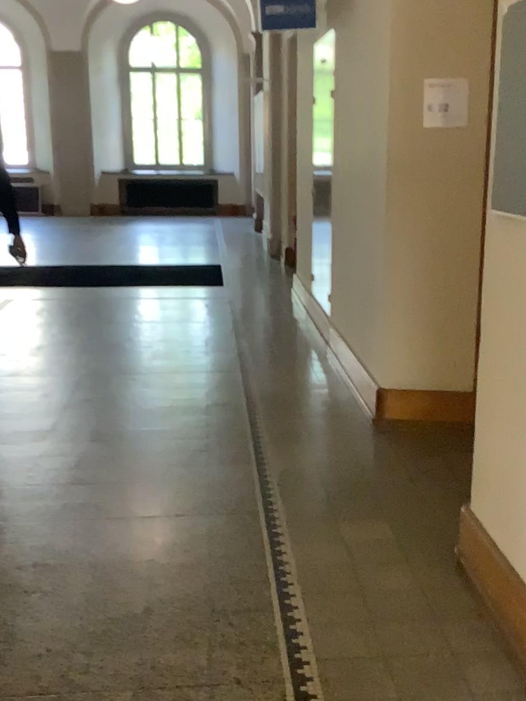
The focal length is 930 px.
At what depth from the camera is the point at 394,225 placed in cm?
460

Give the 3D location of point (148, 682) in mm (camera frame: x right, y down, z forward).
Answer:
(-312, 907, 2540)

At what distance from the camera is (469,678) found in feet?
8.32

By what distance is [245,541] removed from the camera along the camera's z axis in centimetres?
344

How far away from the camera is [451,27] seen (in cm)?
438

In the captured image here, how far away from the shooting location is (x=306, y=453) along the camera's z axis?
439cm

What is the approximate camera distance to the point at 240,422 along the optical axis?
4.87 meters

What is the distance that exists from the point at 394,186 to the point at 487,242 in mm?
1619

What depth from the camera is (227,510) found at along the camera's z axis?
373 cm

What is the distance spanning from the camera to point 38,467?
424cm

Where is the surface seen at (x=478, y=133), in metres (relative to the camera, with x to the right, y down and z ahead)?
(1.05, -1.06, 4.51)

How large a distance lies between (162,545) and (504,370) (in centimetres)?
141

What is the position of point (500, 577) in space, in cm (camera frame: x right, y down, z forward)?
(72, 69, 279)

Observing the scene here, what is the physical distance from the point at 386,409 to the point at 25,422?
1.88 meters

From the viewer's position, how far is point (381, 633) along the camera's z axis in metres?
2.77
